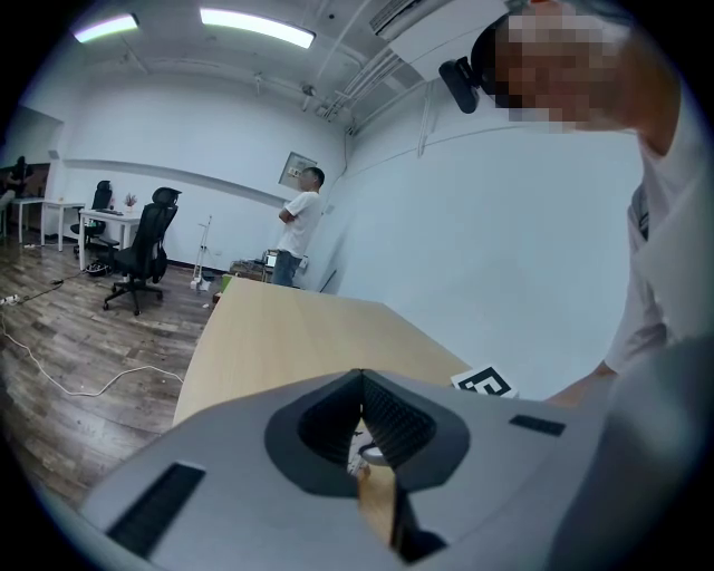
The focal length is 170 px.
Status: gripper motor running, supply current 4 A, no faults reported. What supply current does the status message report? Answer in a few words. 4 A
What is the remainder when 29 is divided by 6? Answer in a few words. 5
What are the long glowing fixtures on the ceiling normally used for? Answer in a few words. Lighting the room
I want to know how far the person at pixel (x=299, y=223) is from the camera. Give it in metres. 1.46
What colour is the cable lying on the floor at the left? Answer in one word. White
What's the spatial distance between pixel (x=509, y=348) and the person at pixel (x=299, y=223) in metres? 1.73
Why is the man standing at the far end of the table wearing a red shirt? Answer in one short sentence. His shirt is actually white, not red.
